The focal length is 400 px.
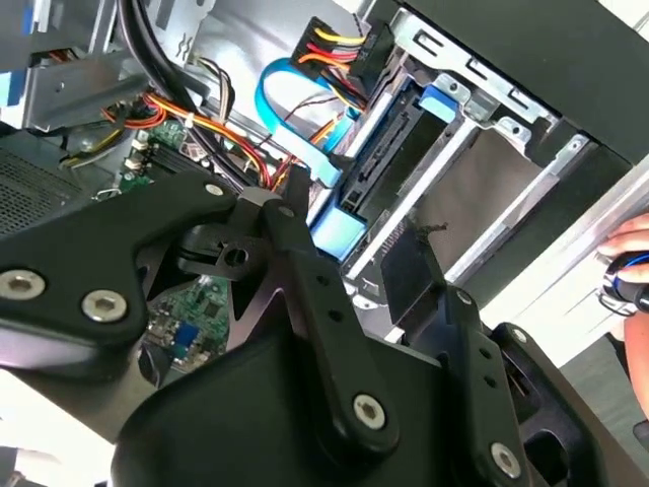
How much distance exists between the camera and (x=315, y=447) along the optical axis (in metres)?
0.061

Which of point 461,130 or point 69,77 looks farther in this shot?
point 69,77

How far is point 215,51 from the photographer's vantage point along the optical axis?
12.69 inches

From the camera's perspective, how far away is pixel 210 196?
0.333ft

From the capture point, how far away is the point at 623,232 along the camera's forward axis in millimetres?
361

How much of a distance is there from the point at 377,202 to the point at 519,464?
155 millimetres

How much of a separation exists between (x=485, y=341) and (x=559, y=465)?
30mm

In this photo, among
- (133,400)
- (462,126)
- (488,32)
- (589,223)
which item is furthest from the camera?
(589,223)

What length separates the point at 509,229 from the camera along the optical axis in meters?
0.195

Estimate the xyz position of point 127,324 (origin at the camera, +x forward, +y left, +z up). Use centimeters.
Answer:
(6.3, 3.1, -1.3)

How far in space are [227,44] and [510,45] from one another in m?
0.238

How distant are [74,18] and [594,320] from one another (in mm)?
537

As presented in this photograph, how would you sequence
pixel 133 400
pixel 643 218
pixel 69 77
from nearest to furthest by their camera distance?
pixel 133 400, pixel 69 77, pixel 643 218

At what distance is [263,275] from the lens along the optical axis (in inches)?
4.19

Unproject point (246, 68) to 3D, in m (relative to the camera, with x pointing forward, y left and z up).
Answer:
(0.327, 0.063, 0.141)

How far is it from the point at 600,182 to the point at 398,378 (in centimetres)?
15.1

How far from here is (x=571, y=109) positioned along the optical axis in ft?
0.528

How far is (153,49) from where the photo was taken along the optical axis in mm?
217

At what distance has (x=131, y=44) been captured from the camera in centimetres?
20.8

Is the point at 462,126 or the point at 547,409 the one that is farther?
the point at 462,126

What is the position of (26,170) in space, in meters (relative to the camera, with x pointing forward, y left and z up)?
(0.327, 0.244, 0.058)

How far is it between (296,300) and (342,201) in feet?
0.446
